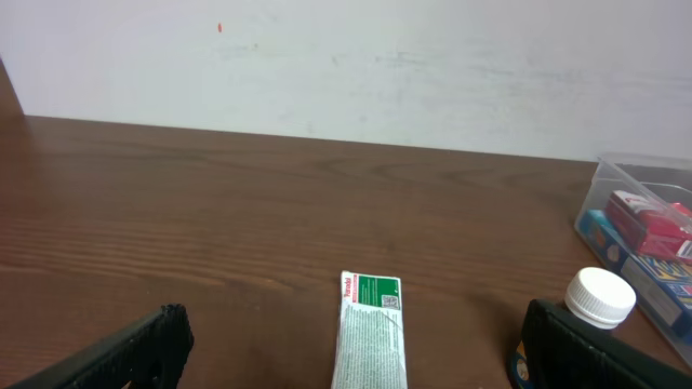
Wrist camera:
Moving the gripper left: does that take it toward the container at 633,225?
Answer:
no
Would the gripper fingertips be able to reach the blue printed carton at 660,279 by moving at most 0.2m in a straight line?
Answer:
no
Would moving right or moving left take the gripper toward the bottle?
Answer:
right
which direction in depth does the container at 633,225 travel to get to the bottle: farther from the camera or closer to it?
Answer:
closer
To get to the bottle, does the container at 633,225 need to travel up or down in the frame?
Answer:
down
